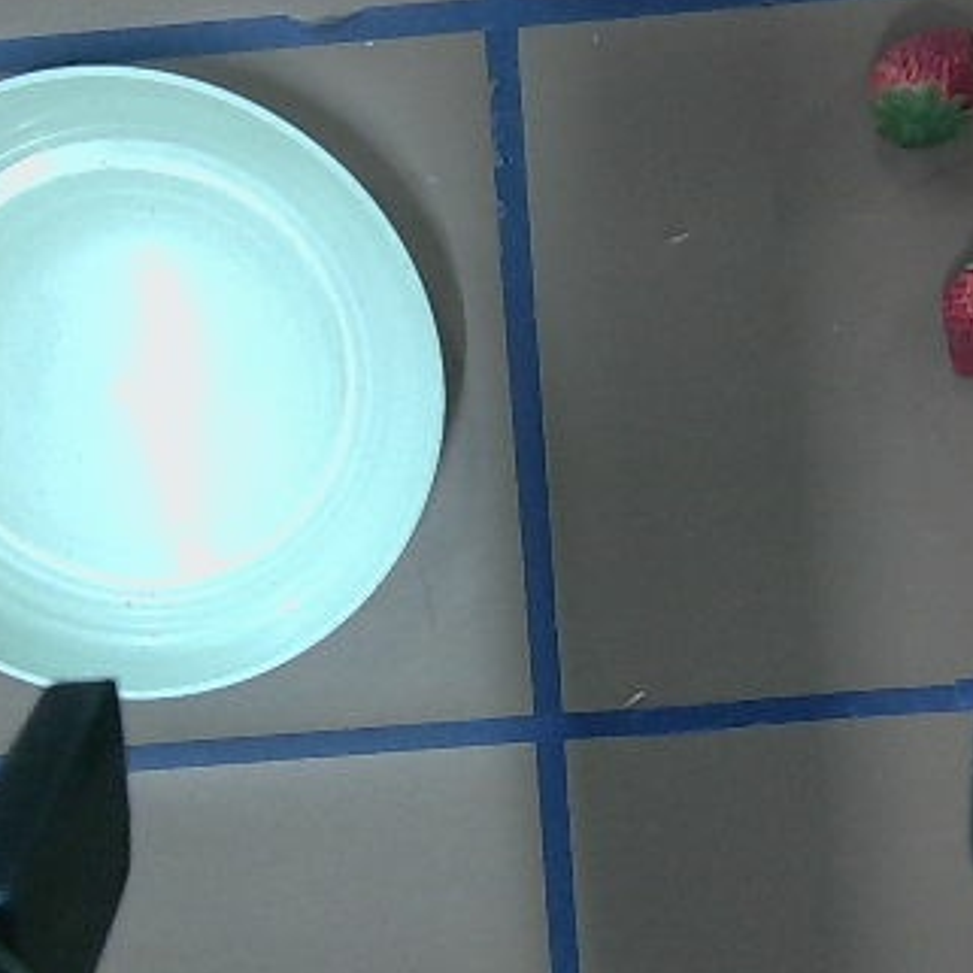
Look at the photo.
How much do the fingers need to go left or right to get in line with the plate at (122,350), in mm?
120 millimetres left
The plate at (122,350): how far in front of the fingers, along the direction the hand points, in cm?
28.7 centimetres
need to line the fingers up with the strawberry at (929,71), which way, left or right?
right
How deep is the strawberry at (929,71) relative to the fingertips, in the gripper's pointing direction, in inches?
10.4 inches
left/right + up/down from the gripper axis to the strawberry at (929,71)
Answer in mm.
119 millimetres right; 69 millimetres up
